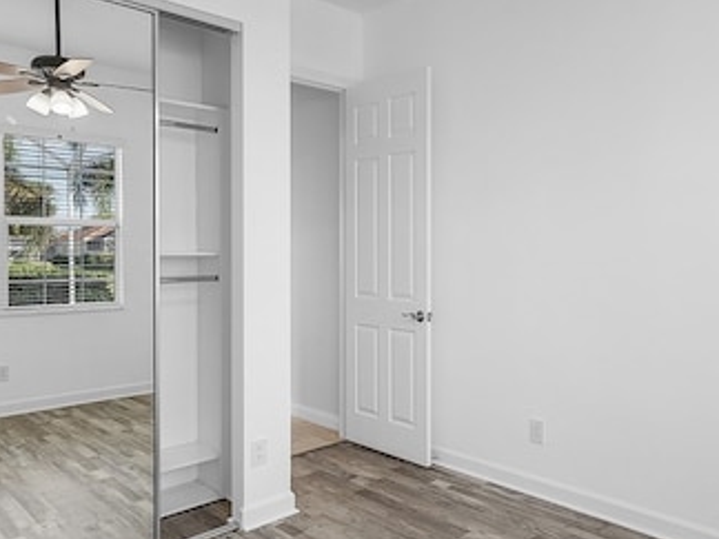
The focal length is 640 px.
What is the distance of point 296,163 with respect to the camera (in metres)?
5.21

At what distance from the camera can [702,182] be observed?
8.74ft

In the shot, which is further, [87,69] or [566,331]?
[566,331]

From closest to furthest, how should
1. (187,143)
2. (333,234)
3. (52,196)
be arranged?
1. (52,196)
2. (187,143)
3. (333,234)

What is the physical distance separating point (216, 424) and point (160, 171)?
1.26 m

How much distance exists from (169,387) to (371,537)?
1.18 meters

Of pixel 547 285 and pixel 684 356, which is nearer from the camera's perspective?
pixel 684 356

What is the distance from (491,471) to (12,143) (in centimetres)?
284

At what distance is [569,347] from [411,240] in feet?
3.98

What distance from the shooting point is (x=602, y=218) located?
3.06 m

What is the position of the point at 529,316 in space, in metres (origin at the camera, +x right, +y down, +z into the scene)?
(0.96, 0.26, 3.45)

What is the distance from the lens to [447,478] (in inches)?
147

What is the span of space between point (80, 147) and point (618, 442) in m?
2.76

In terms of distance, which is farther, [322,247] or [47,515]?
[322,247]

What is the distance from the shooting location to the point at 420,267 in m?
3.92

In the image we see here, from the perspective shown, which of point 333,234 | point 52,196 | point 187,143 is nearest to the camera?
point 52,196

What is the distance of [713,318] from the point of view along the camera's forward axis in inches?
104

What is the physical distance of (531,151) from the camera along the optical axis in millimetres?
3387

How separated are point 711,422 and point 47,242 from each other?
9.45 feet

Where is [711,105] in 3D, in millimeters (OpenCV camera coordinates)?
(1573, -735, 2619)

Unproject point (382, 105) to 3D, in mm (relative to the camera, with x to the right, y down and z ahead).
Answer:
(175, -1070, 4122)

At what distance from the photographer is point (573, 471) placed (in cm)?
323

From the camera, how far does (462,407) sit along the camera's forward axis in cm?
384
